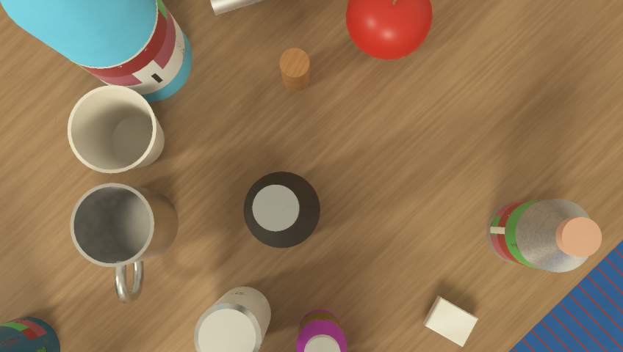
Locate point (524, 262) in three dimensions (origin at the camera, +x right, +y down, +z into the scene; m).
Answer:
(0.184, 0.074, 0.574)

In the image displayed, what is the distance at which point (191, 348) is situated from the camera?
0.650 m

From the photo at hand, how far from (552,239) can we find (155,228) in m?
0.322

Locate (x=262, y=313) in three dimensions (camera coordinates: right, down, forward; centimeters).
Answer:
(-4.2, 11.8, 57.1)

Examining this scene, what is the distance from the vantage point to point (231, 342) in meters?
0.518

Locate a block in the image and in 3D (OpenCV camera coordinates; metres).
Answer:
[450, 321], at (0.133, 0.139, 0.635)

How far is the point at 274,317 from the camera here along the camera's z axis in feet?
2.139

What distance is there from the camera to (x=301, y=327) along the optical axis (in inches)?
23.66

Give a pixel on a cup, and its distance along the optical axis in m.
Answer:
(114,130), 0.659 m

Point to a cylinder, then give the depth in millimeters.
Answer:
[294, 69], 599 millimeters

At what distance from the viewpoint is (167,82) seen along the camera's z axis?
621 millimetres

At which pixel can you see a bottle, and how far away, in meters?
(281, 210), 0.428 meters

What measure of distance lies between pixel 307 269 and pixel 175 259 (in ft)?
0.426

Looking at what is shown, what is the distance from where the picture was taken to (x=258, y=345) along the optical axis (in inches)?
20.51

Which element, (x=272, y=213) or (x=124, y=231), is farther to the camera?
(x=124, y=231)

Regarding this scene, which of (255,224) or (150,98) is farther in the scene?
(150,98)

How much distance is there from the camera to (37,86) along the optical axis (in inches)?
26.22

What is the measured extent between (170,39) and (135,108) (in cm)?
9.6

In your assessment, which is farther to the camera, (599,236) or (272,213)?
(599,236)

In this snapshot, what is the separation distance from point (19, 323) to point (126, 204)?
0.475 ft

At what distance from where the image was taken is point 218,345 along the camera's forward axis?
51.8 centimetres
